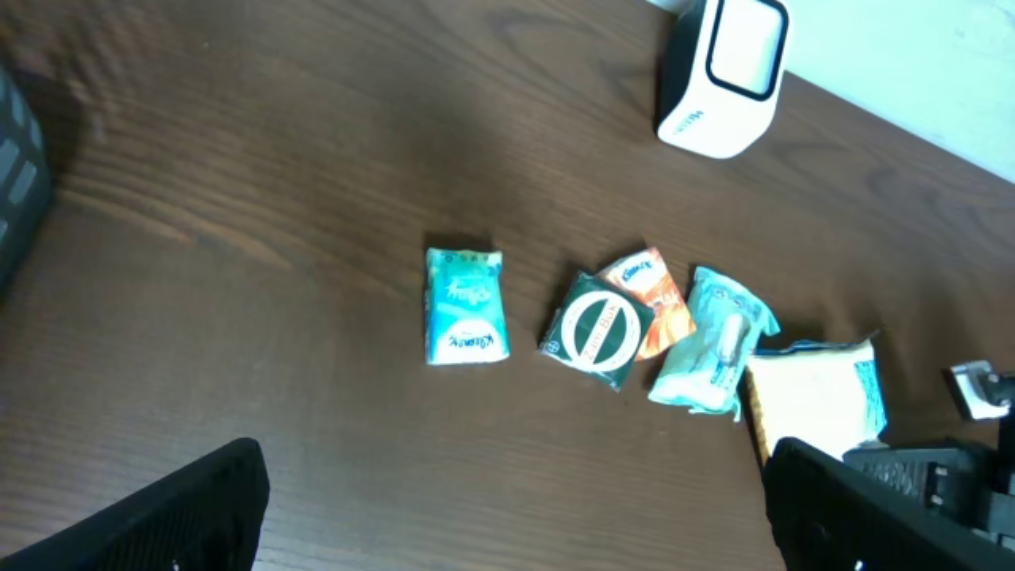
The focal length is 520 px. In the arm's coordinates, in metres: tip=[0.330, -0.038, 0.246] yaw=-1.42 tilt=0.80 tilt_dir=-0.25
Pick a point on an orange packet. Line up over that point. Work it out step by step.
Orange packet: pixel (639, 275)
Spot straight below the gripper: (361, 438)
Gap right in the image ~ 0.190 m
Gap up in the image ~ 0.119 m
Image right, in the arm's axes = (cos(yaw), sin(yaw)) = (cos(-1.42), sin(-1.42)) = (0.150, -0.989)
Image up, in the arm's axes = (-sin(yaw), cos(yaw)) = (0.989, 0.150)
Move = gap right * image right + gap up * image up = 0.190 * (0.150, -0.989) + 0.119 * (0.989, 0.150) = (0.146, -0.170) m
Target = tip + move = (0.330, -0.038) + (0.146, -0.170) = (0.476, -0.208) m
Distance to move = sqrt(0.146**2 + (-0.170)**2) = 0.224 m
Lined up to begin with (within 0.02 m)? 0.224 >= 0.02, so no
